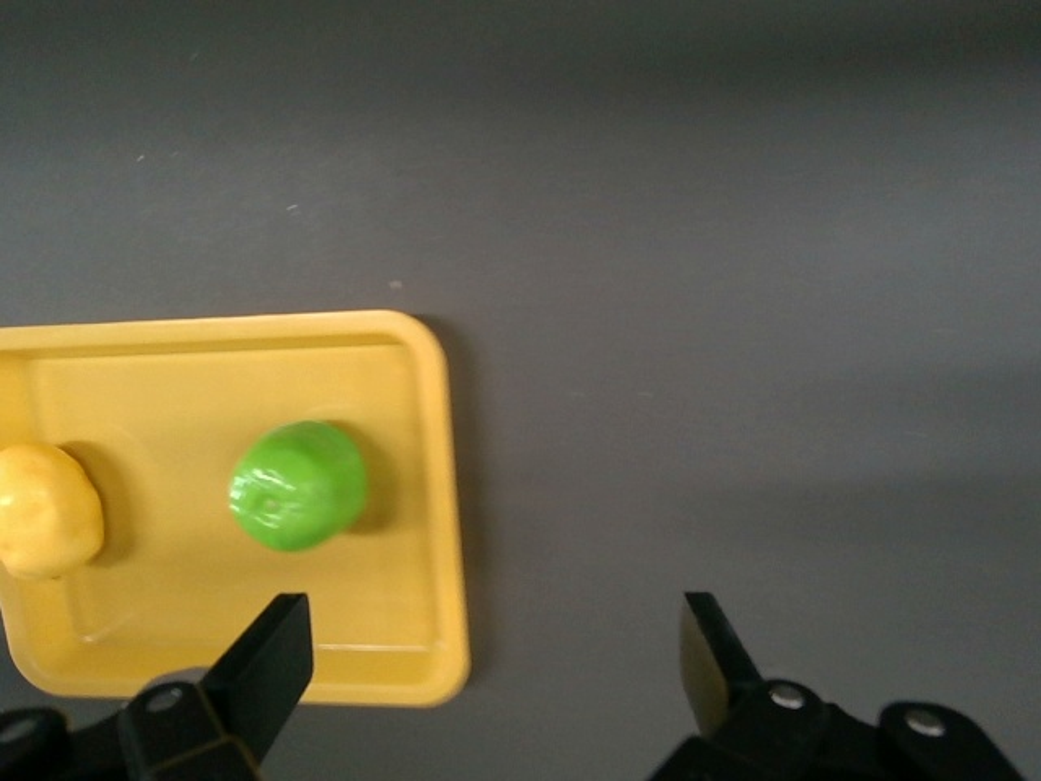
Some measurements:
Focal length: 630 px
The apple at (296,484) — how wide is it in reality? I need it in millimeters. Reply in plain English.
In reality, the apple at (296,484) is 80 millimeters wide.
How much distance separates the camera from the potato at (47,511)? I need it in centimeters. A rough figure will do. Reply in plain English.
Relative to the camera, the potato at (47,511) sits at a depth of 39 centimeters.
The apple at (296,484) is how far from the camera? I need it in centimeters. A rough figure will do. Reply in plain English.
Looking through the camera, the apple at (296,484) is about 35 centimeters away.
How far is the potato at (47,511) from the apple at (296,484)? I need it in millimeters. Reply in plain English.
The direct distance between the potato at (47,511) and the apple at (296,484) works out to 176 millimeters.
